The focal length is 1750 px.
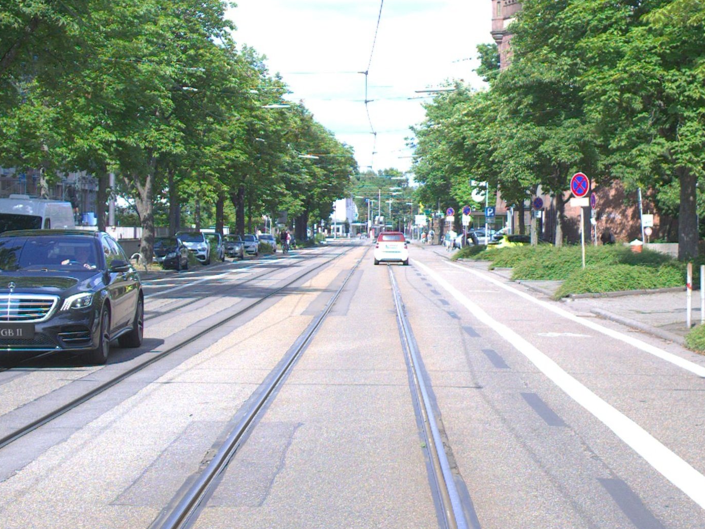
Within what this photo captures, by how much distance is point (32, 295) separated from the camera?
1938 centimetres

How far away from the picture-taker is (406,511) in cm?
937

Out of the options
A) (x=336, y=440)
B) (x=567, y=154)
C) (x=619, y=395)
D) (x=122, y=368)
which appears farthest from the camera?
(x=567, y=154)

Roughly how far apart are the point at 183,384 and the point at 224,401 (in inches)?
71.2

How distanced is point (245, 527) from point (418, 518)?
0.94 metres

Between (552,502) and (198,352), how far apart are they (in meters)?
12.3

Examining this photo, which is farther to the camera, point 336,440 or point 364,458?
point 336,440

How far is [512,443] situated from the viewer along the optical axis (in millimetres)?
12592

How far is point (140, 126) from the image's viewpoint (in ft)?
185

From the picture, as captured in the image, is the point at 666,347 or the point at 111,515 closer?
the point at 111,515

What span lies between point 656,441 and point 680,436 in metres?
0.44

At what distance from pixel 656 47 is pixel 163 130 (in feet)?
90.3

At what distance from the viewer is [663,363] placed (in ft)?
69.1

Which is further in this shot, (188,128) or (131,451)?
(188,128)

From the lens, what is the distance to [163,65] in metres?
55.5

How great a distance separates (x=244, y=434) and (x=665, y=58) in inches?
1174

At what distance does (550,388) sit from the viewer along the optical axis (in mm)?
17335

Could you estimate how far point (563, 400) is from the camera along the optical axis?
1625cm

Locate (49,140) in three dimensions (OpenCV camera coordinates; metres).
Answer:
(-8.29, -3.37, 47.79)

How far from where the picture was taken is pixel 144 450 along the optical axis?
1209cm

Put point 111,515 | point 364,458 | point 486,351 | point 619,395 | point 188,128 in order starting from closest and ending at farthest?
point 111,515, point 364,458, point 619,395, point 486,351, point 188,128

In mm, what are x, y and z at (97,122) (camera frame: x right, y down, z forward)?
(-7081, -3906, 48535)

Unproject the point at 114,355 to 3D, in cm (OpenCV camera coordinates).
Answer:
(-273, 104, 2006)
